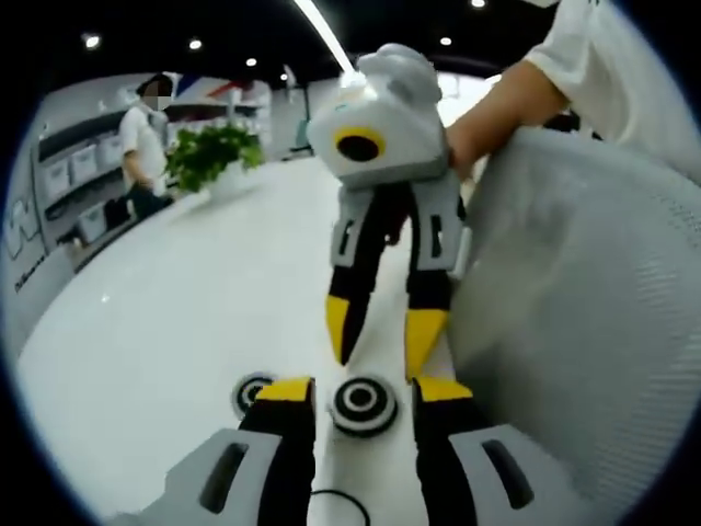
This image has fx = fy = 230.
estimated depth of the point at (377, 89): 9.1 cm
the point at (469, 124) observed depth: 18.4 cm
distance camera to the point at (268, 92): 335.5 cm
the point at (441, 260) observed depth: 12.6 cm
